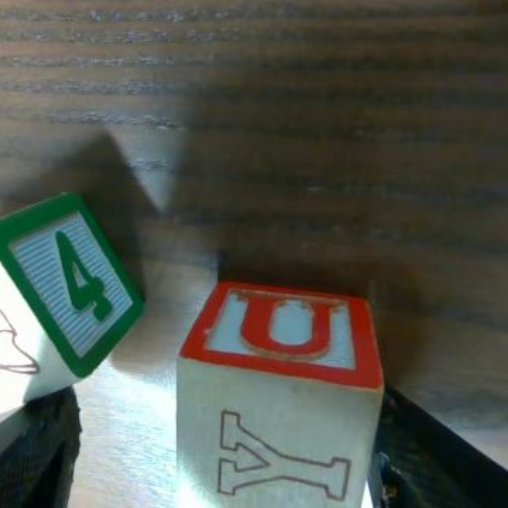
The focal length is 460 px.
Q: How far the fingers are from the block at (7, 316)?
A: ~0.046 meters
